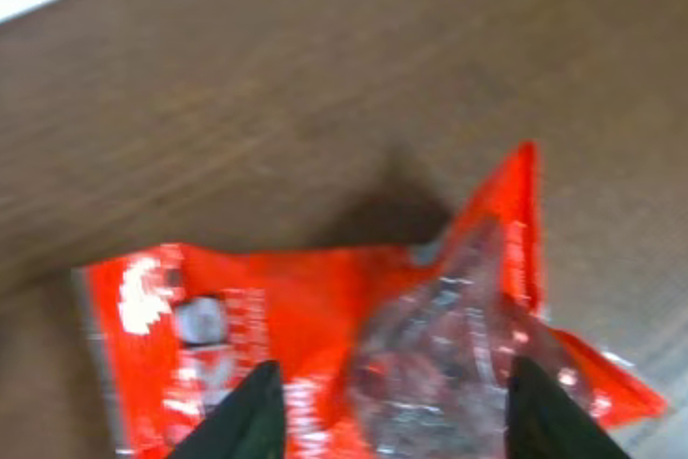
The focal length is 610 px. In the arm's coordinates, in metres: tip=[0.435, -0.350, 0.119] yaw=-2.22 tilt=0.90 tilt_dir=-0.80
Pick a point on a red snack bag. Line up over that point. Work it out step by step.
Red snack bag: at (392, 325)
Going straight down, the gripper lands at: (341, 416)
Error right in the picture ~ 0.013 m
Error up in the picture ~ 0.025 m
Picture right, in the arm's axes = (cos(yaw), sin(yaw)) = (cos(-2.22), sin(-2.22)) = (-0.605, -0.797)
Picture up, in the arm's axes = (-sin(yaw), cos(yaw)) = (0.797, -0.605)
Move = error right * picture right + error up * picture up = 0.013 * (-0.605, -0.797) + 0.025 * (0.797, -0.605) = (0.012, -0.025) m
New position = tip + move = (0.435, -0.350) + (0.012, -0.025) = (0.447, -0.375) m
Distance to move = sqrt(0.012**2 + (-0.025)**2) = 0.028 m
Lined up before moving (within 0.02 m)? 0.028 >= 0.02, so no
